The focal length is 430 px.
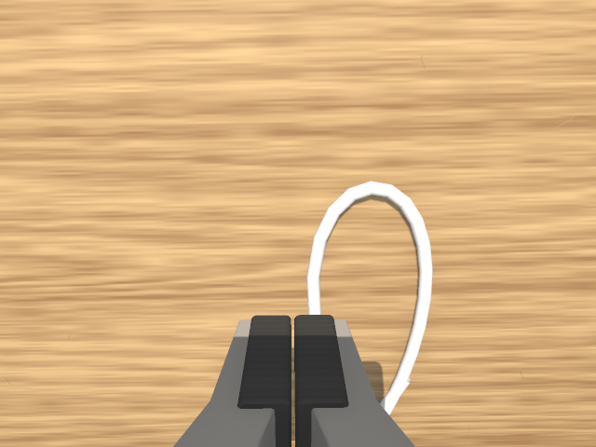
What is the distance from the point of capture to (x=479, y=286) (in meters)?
0.165

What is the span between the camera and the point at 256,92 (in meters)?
0.143

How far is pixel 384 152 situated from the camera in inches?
5.88

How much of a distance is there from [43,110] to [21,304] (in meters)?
0.076

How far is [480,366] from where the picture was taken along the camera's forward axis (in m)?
0.177

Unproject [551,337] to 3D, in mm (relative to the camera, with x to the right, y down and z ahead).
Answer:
(101, 45, 172)

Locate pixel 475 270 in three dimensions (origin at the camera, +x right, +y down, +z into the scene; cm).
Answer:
(6.7, 1.8, 16.3)

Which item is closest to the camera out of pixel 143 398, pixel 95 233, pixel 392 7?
pixel 392 7

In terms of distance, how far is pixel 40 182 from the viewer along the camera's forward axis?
152mm

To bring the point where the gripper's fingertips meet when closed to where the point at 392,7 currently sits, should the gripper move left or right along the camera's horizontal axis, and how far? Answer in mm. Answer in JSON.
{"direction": "right", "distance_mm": 31}

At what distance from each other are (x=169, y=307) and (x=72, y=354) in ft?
0.152

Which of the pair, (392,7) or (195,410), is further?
(195,410)

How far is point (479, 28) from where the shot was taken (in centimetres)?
13.7

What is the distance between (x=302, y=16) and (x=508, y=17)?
0.214 ft

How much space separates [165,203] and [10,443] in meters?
0.134

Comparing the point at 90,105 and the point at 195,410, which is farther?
the point at 195,410

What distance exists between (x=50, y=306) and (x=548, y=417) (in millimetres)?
210

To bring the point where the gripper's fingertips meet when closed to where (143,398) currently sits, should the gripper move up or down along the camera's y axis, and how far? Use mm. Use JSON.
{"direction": "down", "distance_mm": 48}

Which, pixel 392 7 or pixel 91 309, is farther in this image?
pixel 91 309

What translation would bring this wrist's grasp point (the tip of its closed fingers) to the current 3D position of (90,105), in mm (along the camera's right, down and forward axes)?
(-68, -65, 50)

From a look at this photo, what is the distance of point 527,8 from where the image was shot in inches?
5.33

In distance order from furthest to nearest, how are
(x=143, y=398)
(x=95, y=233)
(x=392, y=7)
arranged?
1. (x=143, y=398)
2. (x=95, y=233)
3. (x=392, y=7)

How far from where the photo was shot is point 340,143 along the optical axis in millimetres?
148

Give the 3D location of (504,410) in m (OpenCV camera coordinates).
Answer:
(0.088, 0.079, 0.183)

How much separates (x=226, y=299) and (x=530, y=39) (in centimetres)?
13.8

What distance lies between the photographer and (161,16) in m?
0.136

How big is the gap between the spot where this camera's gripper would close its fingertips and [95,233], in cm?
10.0
